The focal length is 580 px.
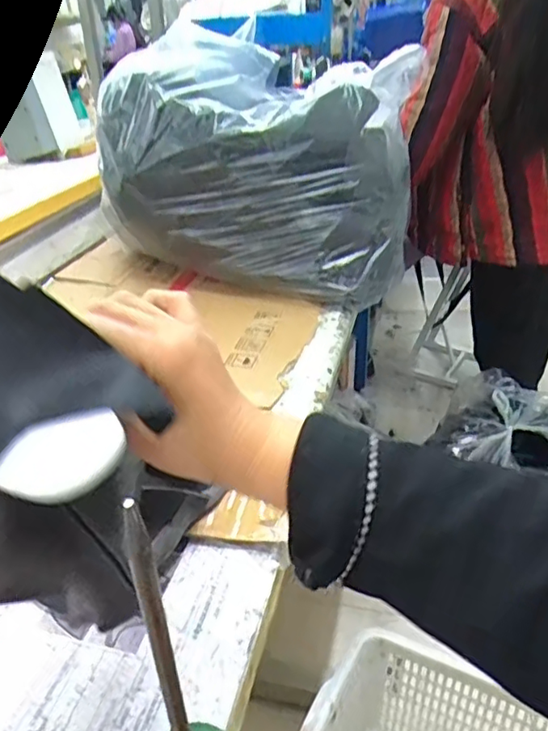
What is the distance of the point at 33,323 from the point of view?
0.277 m

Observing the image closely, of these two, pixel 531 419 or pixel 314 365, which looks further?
pixel 531 419

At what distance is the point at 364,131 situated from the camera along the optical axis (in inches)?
33.37

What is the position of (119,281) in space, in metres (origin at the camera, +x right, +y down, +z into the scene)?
(-0.275, -0.149, 1.027)

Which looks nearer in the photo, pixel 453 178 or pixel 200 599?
pixel 200 599

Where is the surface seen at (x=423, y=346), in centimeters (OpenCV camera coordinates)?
(58.3, -7.4, 225.9)

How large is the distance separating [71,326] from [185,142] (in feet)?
2.083

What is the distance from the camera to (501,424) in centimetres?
128.6

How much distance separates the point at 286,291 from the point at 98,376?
675 millimetres

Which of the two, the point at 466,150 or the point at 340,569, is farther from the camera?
the point at 466,150

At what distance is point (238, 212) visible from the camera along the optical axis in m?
0.888

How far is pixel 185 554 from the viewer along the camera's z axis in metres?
0.500

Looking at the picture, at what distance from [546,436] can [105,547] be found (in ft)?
3.761

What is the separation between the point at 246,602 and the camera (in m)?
0.456

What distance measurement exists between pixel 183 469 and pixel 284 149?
2.165 ft

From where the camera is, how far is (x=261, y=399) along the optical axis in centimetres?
69.9

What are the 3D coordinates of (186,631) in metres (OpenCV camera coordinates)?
(-0.066, 0.201, 0.437)

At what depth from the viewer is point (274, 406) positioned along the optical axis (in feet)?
2.261

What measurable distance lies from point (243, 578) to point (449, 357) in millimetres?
1914

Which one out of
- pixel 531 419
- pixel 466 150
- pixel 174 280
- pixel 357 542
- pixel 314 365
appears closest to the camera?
pixel 357 542

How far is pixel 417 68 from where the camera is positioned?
108.1cm

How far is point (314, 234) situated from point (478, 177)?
19.70 inches

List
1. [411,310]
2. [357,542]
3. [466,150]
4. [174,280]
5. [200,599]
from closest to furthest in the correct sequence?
[357,542], [200,599], [174,280], [466,150], [411,310]
